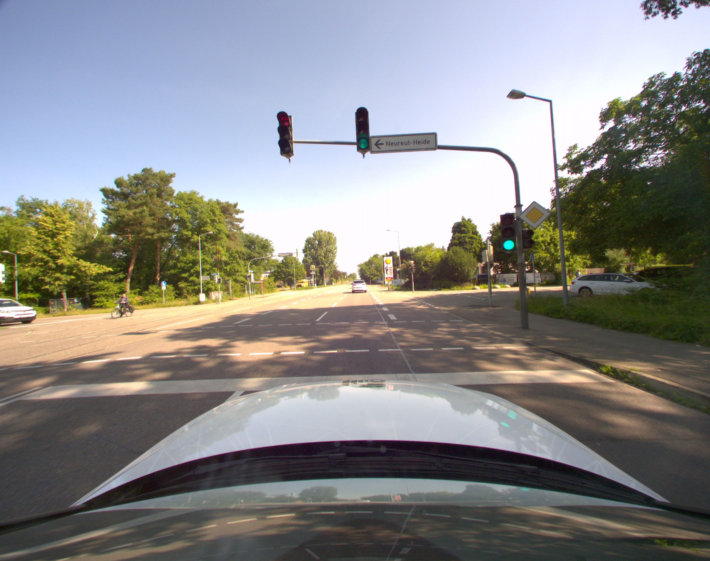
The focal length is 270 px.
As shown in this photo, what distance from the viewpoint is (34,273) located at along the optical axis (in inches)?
1198

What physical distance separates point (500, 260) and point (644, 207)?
22.6 meters

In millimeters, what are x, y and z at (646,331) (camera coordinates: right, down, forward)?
(7400, 1338, 6869)

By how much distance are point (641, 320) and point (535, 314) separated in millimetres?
3938

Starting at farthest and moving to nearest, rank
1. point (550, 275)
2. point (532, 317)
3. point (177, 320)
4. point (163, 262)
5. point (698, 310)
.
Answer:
point (163, 262)
point (550, 275)
point (177, 320)
point (532, 317)
point (698, 310)

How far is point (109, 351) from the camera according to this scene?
6.86m

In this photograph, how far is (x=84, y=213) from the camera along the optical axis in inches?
1376

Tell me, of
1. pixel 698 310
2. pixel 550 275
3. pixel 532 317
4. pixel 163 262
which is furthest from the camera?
pixel 163 262

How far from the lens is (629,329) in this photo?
7280 millimetres

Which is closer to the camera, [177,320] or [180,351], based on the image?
[180,351]

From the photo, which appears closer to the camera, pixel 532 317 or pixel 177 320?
pixel 532 317

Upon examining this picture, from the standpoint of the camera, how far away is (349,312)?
42.4 ft

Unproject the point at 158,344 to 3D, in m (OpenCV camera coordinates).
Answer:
(-5.52, 1.76, 7.28)

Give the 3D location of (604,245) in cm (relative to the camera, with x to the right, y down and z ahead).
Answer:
(1382, -184, 1502)

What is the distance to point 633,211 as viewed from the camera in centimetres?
1258

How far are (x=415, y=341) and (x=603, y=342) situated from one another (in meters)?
4.19

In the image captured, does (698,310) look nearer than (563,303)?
Yes

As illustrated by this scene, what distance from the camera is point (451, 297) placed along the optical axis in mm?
19688

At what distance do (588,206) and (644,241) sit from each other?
5.21 meters

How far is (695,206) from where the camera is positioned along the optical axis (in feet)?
33.7

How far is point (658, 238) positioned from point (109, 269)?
44.1m

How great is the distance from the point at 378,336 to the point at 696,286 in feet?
32.6

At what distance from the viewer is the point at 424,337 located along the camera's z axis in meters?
7.18
